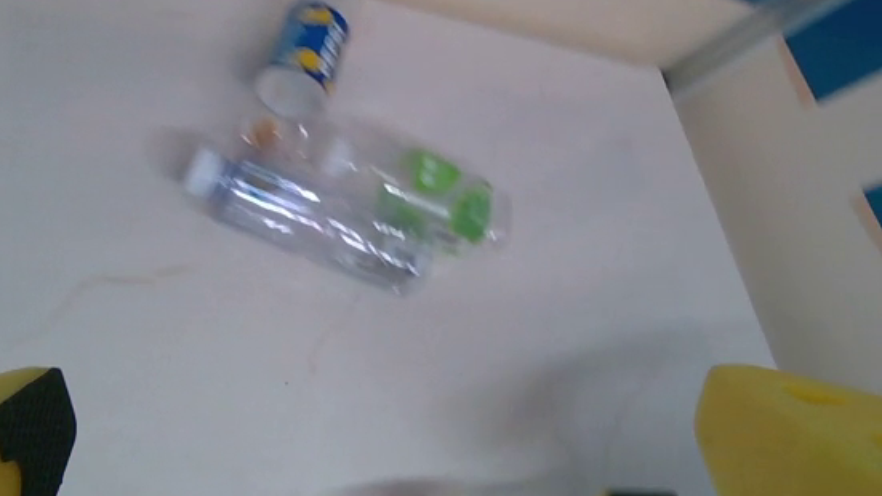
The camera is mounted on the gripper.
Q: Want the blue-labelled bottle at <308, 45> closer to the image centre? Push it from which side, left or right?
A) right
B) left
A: B
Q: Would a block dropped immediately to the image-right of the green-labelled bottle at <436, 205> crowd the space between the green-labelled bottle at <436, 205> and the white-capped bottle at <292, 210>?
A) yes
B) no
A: B
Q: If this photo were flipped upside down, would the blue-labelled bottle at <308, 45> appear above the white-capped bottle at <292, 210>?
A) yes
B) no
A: B
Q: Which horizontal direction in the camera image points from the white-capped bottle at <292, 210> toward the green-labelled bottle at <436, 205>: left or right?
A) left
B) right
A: B
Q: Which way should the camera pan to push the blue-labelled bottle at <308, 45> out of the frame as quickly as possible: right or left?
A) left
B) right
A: B
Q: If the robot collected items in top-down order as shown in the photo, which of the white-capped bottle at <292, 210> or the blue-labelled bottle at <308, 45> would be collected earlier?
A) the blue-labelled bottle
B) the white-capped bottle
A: A
